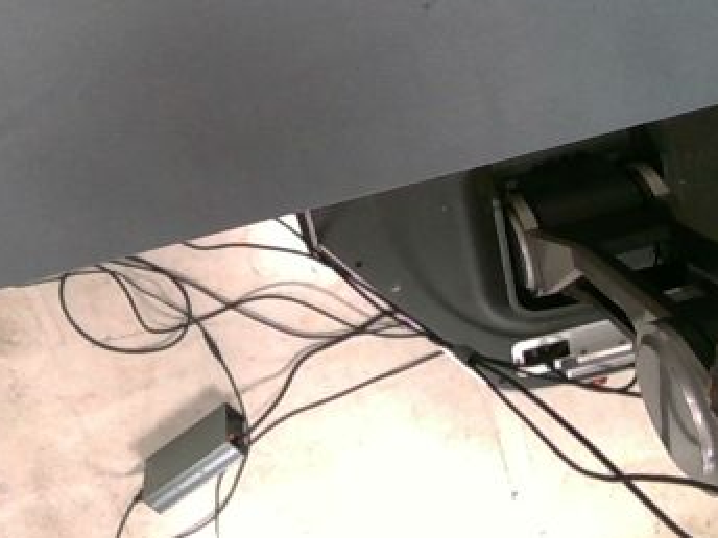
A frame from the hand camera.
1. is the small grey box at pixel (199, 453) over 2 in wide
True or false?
true
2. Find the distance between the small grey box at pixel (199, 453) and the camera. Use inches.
63.6 in
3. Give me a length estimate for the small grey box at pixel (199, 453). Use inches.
10.3 in
